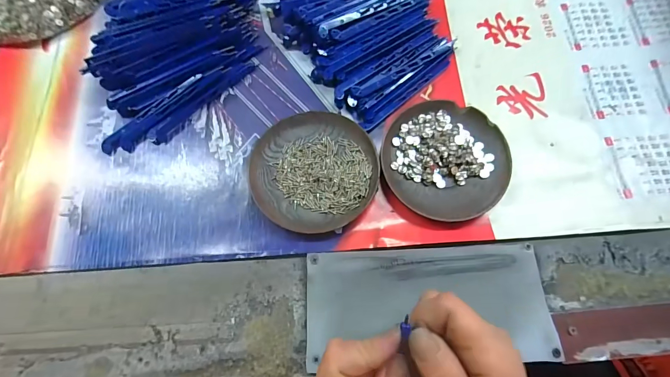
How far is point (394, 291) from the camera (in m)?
0.277
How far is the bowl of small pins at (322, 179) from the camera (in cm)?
31.8
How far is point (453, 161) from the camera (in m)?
0.307
